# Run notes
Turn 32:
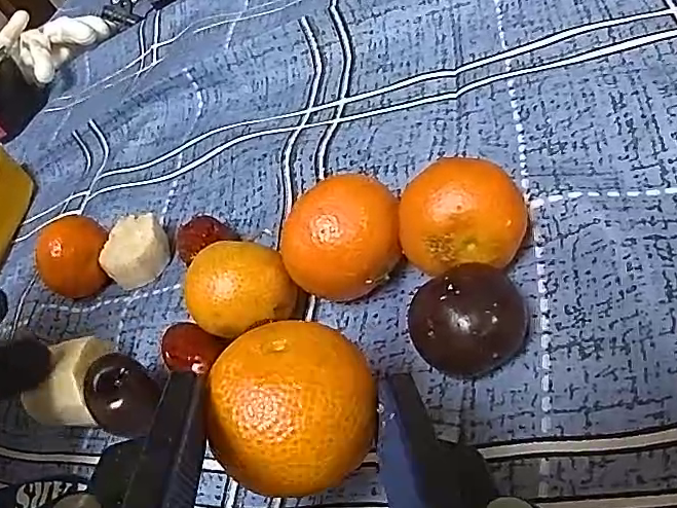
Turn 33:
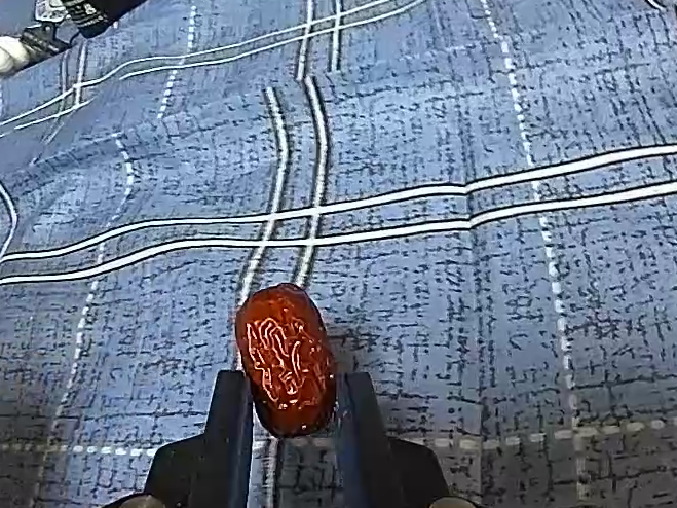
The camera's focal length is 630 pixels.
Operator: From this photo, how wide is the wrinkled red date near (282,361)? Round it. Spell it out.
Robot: two centimetres
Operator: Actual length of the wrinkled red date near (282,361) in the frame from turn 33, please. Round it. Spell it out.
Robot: three centimetres
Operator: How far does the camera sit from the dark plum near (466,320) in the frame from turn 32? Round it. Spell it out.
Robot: fourteen centimetres
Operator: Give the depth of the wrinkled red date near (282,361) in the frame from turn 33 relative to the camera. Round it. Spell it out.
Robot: twelve centimetres
